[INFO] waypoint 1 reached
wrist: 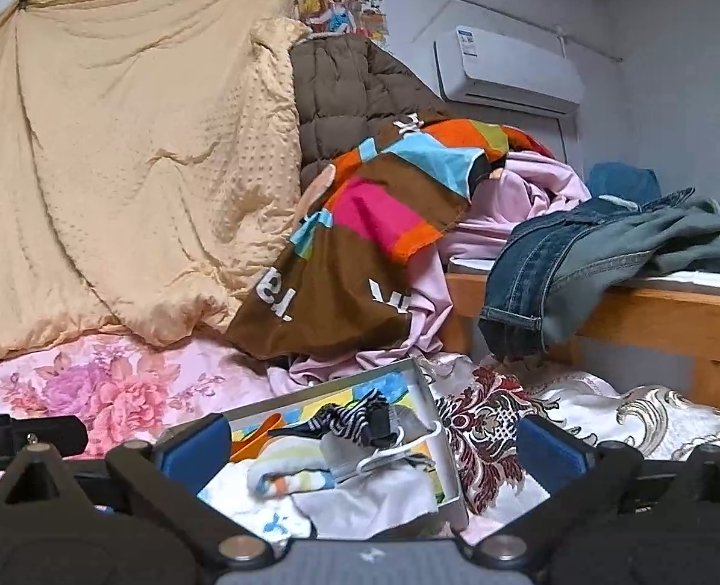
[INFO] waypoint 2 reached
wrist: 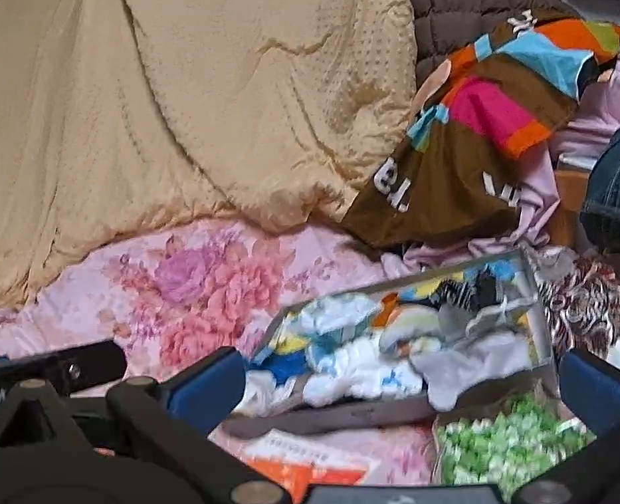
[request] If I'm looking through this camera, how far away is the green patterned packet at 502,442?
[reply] 34.0 centimetres
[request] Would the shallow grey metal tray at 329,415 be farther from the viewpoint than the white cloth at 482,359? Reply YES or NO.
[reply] YES
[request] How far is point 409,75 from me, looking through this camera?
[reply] 90.5 centimetres
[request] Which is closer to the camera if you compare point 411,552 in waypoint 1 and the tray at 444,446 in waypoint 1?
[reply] Point 411,552 in waypoint 1
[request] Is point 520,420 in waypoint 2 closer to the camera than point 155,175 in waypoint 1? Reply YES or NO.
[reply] YES
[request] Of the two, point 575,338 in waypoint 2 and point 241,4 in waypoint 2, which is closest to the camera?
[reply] Point 575,338 in waypoint 2
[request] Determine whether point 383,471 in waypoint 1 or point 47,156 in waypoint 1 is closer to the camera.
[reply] Point 383,471 in waypoint 1
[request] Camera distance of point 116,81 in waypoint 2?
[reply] 107.7 centimetres
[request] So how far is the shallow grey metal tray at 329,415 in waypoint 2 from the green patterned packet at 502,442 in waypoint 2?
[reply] 17.6 centimetres
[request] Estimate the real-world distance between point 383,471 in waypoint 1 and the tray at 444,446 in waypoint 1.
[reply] 5.6 centimetres
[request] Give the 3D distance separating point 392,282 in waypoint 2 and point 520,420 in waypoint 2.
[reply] 33.7 centimetres
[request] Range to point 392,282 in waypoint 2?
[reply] 67.3 centimetres
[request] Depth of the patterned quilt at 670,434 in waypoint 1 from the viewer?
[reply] 27.1 centimetres
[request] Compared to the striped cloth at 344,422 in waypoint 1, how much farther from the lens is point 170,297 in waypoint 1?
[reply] 36.9 centimetres
